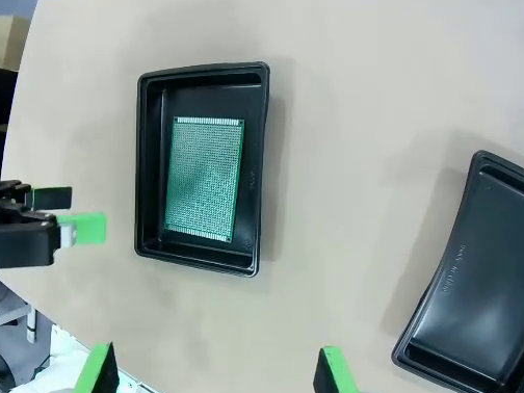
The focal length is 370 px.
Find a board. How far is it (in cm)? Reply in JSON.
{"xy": [206, 178], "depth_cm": 36.5}
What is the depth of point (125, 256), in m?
0.433
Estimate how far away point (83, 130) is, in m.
0.431
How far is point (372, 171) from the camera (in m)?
0.294
